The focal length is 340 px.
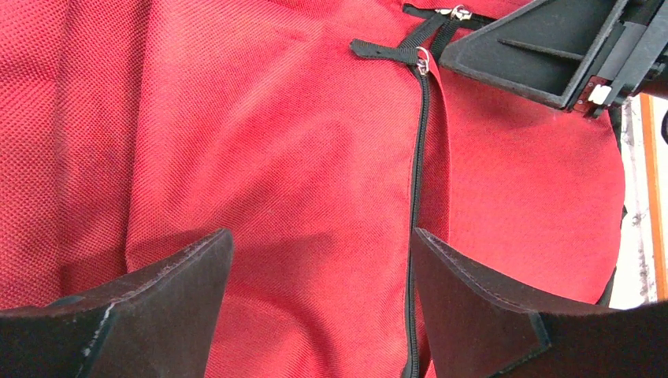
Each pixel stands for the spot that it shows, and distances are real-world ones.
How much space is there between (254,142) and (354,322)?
4.15 inches

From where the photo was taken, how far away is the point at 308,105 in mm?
167

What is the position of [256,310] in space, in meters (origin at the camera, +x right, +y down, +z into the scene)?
(-0.038, 0.055, 0.160)

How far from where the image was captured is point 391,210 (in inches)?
7.46

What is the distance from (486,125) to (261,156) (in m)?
0.17

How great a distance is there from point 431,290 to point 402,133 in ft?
0.33

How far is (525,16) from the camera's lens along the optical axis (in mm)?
192

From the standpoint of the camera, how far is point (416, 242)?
5.44 inches

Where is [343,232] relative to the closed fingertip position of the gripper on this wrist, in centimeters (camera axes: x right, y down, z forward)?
(1.0, 0.1, 2.4)

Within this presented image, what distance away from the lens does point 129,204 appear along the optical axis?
135mm

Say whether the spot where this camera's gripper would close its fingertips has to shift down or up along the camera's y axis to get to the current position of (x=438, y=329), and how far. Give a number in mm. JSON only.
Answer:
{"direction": "down", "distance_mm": 25}

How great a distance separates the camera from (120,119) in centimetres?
13.4

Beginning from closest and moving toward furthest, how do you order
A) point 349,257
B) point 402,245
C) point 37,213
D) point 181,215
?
point 37,213 → point 181,215 → point 349,257 → point 402,245

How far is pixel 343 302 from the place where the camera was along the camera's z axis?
17.5cm

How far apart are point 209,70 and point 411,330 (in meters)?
0.18

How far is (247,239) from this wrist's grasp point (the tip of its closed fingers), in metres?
0.03

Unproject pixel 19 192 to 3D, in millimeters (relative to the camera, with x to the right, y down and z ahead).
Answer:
(-102, 0, 108)

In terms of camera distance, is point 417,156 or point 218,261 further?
point 417,156

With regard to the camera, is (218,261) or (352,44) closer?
(218,261)

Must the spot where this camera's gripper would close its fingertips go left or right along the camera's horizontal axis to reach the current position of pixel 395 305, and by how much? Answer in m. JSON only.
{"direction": "right", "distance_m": 0.041}

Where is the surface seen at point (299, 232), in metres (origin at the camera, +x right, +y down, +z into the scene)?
(-0.018, 0.019, 0.161)

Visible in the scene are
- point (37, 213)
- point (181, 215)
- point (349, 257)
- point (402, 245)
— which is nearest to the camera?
point (37, 213)

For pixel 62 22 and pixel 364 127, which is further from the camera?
pixel 364 127

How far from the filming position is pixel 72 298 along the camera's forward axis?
77 mm

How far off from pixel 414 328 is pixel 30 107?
8.16 inches

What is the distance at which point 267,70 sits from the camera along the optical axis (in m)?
0.16
